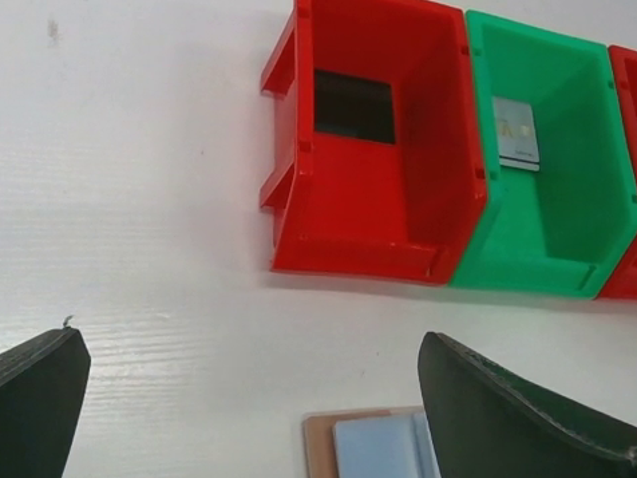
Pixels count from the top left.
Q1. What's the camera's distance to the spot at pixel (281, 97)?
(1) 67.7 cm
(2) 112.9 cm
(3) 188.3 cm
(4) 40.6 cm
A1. (4)

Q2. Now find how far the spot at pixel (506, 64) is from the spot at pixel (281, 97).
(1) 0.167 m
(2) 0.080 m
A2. (1)

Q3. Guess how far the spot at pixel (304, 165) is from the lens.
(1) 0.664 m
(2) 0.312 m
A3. (2)

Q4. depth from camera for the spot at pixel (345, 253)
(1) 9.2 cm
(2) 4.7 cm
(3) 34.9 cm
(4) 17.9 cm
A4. (3)

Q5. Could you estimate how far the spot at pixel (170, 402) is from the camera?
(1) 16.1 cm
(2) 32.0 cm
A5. (2)

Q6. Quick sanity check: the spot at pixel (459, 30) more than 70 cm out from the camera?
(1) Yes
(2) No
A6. (2)

